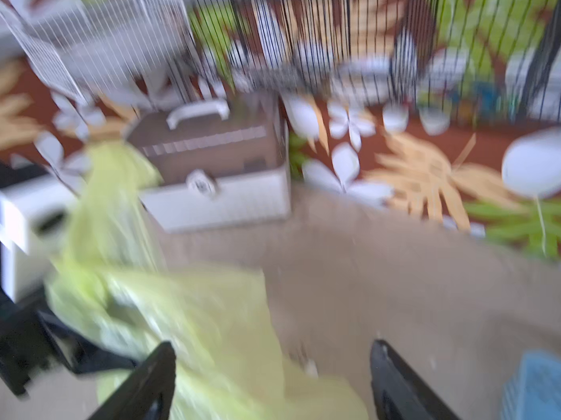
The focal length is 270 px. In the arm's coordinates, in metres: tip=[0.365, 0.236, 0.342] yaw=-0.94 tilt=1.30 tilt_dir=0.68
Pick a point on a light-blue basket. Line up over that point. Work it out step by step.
Light-blue basket: pixel (557, 397)
Where the gripper would land: below the image
Gap right in the image ≈ 0.258 m
Gap up in the image ≈ 0.048 m
Image right, in the arm's axes = (cos(yaw), sin(yaw)) = (cos(-0.94), sin(-0.94)) = (0.590, -0.808)
Image up, in the arm's axes = (-sin(yaw), cos(yaw)) = (0.808, 0.590)
Move = gap right × image right + gap up × image up = 0.258 × (0.590, -0.808) + 0.048 × (0.808, 0.590) = (0.191, -0.180) m
Target = tip + move = (0.365, 0.236) + (0.191, -0.180) = (0.556, 0.056) m
Length of the move = √(0.191² + (-0.180)²) = 0.262 m
Lined up before moving (within 0.02 m)? 0.262 ≥ 0.02, so no
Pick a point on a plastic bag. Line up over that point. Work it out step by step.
Plastic bag: pixel (149, 309)
Where the gripper would land: below the image
Gap right in the image ≈ -0.085 m
Gap up in the image ≈ 0.043 m
Image right, in the arm's axes = (cos(yaw), sin(yaw)) = (cos(-0.94), sin(-0.94)) = (0.590, -0.808)
Image up, in the arm's axes = (-sin(yaw), cos(yaw)) = (0.808, 0.590)
Move = gap right × image right + gap up × image up = -0.085 × (0.590, -0.808) + 0.043 × (0.808, 0.590) = (-0.015, 0.094) m
Target = tip + move = (0.365, 0.236) + (-0.015, 0.094) = (0.350, 0.330) m
Length of the move = √((-0.015)² + 0.094²) = 0.095 m
Lined up before moving (within 0.02 m)? 0.095 ≥ 0.02, so no
